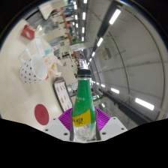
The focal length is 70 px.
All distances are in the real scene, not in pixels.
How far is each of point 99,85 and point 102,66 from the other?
236.9 cm

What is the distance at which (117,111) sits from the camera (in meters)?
5.327

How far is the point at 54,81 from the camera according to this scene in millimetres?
400

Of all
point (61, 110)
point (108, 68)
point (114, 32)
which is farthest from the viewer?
point (108, 68)

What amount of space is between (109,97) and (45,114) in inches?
245.55

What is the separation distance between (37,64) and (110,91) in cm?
666.2

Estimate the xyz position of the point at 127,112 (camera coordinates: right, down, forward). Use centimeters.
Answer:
(269.1, 184.1, 314.9)

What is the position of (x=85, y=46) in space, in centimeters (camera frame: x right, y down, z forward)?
(7.6, -393.6, 623.6)

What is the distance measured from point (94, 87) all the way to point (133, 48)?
6.012 meters

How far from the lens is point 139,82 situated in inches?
93.95

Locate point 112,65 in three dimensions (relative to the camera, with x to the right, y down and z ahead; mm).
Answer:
(2124, -1346, 4442)

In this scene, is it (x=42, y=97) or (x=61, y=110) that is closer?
(x=42, y=97)

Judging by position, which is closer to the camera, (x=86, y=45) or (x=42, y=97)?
(x=42, y=97)

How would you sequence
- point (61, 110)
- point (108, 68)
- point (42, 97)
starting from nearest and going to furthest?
1. point (42, 97)
2. point (61, 110)
3. point (108, 68)

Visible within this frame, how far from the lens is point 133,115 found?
2572 millimetres

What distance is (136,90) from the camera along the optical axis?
2.697 metres

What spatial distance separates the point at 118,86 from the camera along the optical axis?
14.730 ft

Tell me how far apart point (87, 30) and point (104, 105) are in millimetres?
8868

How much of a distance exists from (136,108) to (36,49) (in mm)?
4663

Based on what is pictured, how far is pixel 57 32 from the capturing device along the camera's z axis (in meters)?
0.920

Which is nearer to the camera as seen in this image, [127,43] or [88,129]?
[88,129]

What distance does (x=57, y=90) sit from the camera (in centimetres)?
43.5

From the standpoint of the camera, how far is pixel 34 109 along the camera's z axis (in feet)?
0.556
